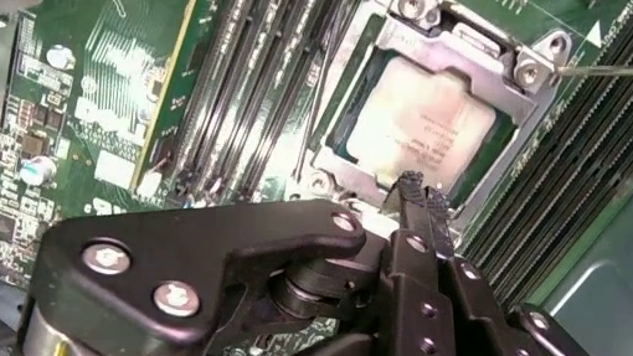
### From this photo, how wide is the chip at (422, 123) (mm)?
44

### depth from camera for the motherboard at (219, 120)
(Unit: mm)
175

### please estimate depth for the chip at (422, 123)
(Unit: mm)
173

